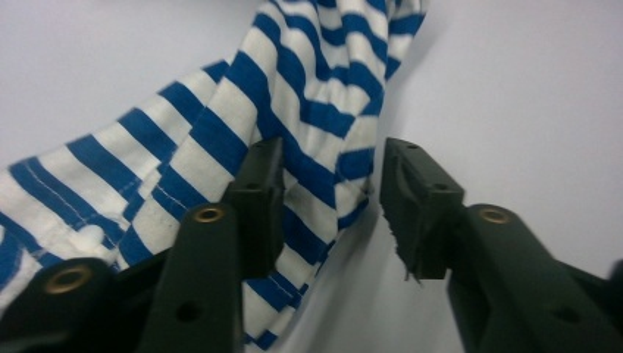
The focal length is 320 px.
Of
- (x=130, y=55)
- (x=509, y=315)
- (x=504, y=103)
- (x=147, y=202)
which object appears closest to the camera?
(x=509, y=315)

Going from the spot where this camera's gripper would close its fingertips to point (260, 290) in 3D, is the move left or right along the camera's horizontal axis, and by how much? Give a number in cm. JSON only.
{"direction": "left", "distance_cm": 2.5}

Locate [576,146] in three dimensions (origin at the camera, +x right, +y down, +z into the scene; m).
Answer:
(0.098, -0.011, 0.117)

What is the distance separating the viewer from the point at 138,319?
0.06 metres

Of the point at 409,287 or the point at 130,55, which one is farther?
the point at 130,55

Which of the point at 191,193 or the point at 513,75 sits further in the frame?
the point at 513,75

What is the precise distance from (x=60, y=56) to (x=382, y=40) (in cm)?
15.8

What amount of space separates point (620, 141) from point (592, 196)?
2.6 centimetres

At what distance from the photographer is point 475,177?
0.12 meters

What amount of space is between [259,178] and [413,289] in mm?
63

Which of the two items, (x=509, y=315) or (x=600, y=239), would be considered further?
(x=600, y=239)

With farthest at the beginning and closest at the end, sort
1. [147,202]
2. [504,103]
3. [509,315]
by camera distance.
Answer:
[504,103]
[147,202]
[509,315]

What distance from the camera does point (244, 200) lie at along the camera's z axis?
0.08 m

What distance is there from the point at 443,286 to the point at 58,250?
4.99 inches

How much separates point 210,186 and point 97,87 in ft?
0.31

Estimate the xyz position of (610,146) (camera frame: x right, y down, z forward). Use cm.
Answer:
(11.0, -1.1, 11.6)

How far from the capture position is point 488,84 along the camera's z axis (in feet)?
0.43

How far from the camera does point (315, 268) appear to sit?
9.7cm

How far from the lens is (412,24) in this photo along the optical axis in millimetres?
125

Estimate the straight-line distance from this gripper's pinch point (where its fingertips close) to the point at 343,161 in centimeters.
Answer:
1.1

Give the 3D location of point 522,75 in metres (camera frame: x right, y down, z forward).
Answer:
(0.087, -0.042, 0.131)

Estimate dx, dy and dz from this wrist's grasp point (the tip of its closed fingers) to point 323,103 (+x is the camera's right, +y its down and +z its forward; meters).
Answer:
(-0.005, -0.028, 0.002)

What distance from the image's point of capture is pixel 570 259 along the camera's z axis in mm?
103

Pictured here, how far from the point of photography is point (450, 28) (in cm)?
14.4

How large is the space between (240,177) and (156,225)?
3.5cm

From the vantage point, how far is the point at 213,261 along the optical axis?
0.201 feet

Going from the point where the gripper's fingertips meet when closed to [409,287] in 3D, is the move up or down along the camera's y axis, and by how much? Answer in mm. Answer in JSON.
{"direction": "down", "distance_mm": 34}
